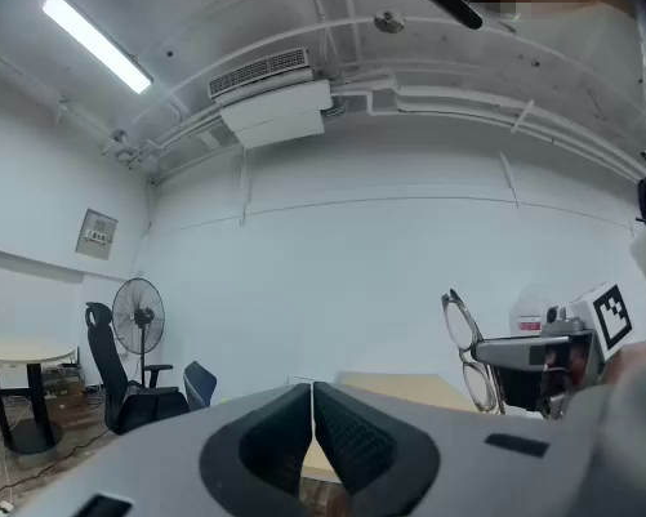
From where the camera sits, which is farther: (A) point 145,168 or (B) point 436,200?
(A) point 145,168

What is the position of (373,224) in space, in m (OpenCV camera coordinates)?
(0.398, -0.268, 1.533)

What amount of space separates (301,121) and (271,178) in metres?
0.619

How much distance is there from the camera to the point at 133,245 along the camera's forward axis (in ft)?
6.354

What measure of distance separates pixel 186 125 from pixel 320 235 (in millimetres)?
1911

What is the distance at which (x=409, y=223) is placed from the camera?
147.6 centimetres

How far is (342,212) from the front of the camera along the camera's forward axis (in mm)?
1622

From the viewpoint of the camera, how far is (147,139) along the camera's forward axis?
5.244 feet

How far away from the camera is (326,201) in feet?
5.509

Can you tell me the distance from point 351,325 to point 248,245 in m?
1.150

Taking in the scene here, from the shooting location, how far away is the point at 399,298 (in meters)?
1.334

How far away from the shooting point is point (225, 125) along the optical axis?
6.616 ft

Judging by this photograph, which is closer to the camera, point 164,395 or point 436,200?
point 164,395

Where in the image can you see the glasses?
(459, 329)

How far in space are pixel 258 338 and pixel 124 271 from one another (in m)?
2.109

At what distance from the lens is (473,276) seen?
1261mm

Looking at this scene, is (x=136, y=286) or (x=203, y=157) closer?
(x=136, y=286)

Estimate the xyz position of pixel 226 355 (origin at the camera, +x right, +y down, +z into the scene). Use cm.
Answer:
(-85.4, 85.0, 146.5)
